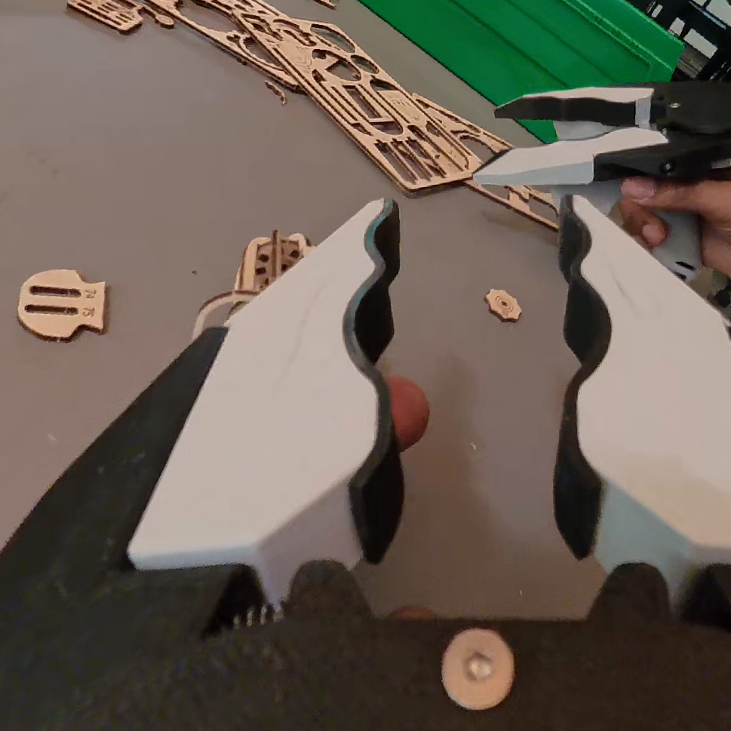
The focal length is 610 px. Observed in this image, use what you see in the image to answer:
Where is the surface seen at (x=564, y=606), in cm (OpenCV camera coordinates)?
(7.0, 7.9, 21.3)

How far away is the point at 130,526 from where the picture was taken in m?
0.076

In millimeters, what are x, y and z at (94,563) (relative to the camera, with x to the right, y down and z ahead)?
(-26, 19, 73)

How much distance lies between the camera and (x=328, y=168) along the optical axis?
1.040 feet

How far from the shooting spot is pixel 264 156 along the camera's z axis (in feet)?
0.991

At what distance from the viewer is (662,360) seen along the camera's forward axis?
0.081 meters

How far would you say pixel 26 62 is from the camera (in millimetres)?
276

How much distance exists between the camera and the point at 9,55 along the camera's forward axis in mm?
275

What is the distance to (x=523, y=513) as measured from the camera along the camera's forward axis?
0.757ft

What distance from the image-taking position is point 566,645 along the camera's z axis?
0.179 ft

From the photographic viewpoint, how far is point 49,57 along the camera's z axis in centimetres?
28.4
